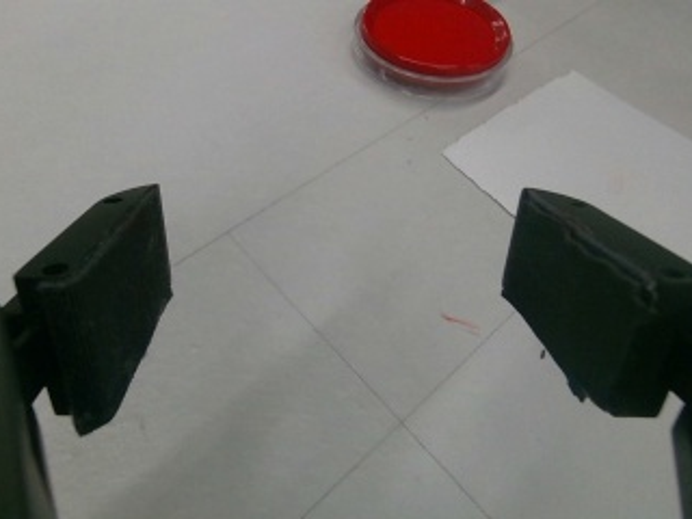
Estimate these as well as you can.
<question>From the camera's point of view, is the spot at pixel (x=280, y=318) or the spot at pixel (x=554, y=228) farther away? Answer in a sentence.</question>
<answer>Comparing the spot at pixel (x=554, y=228) with the spot at pixel (x=280, y=318), the object at greater depth is the spot at pixel (x=280, y=318).</answer>
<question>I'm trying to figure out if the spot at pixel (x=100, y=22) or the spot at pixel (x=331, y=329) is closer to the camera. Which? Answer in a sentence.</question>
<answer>Of the spot at pixel (x=100, y=22) and the spot at pixel (x=331, y=329), the camera is closer to the spot at pixel (x=331, y=329).</answer>
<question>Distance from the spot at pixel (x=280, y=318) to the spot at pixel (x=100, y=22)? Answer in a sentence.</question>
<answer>Taking depth into account, the spot at pixel (x=100, y=22) and the spot at pixel (x=280, y=318) are 202 mm apart.</answer>
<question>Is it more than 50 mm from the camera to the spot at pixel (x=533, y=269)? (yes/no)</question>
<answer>yes</answer>
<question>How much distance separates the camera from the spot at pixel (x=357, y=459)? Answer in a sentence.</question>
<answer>The spot at pixel (x=357, y=459) is at a depth of 138 mm.</answer>
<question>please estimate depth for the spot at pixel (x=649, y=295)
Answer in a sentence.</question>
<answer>The distance from the camera to the spot at pixel (x=649, y=295) comes out to 71 mm.</answer>
